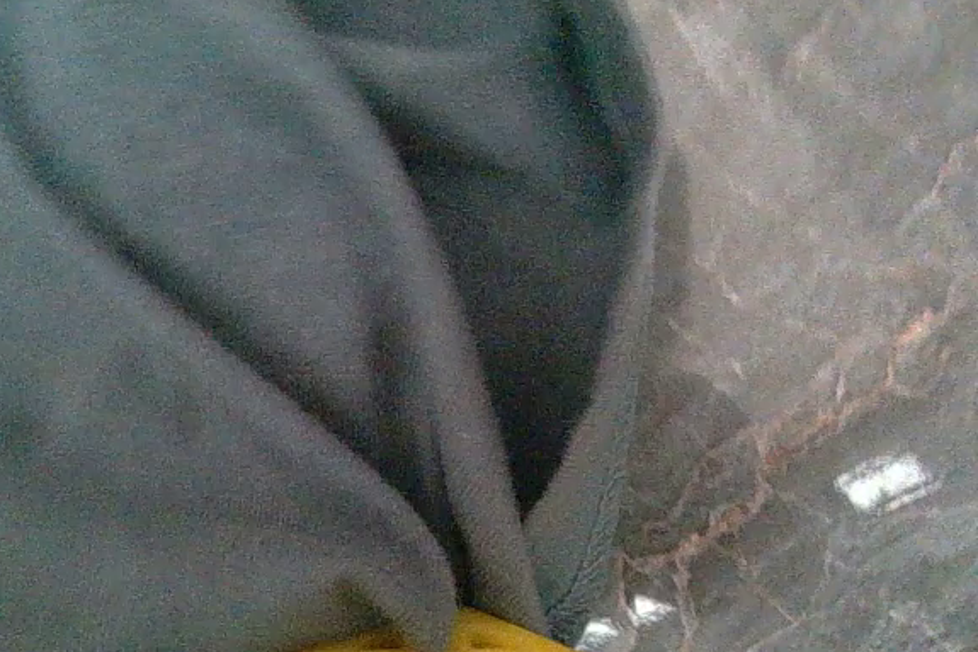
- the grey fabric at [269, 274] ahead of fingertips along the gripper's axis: 1.0 inches
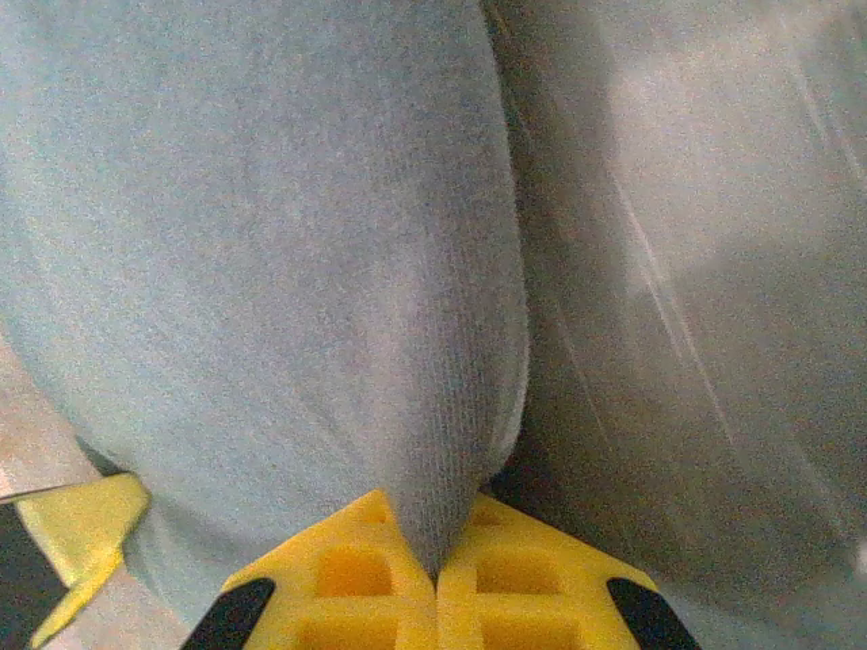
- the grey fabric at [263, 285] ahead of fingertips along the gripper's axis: 1.5 inches
